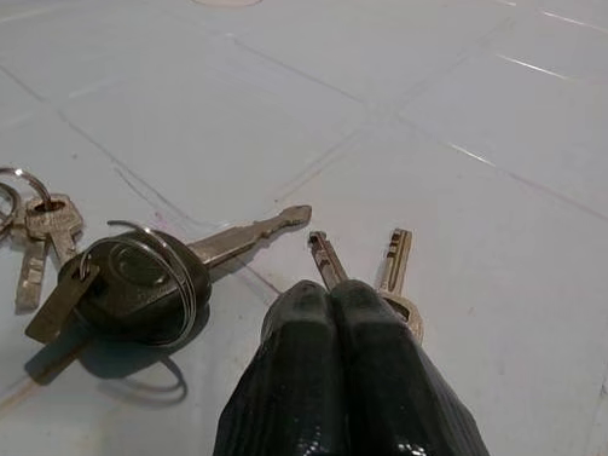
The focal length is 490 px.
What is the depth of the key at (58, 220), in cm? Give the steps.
Physical size: about 1.5 cm
Edge pixels: (40, 239), (74, 205)
Apparent size = sqrt((74 - 40)^2 + (239 - 205)^2) = 48 px
Distance from the camera = focal length * physical size / apparent size = 490 * 1.5 / 48 = 15.3 cm
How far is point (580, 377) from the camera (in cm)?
12.0
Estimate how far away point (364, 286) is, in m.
0.099
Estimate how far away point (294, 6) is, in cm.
28.4
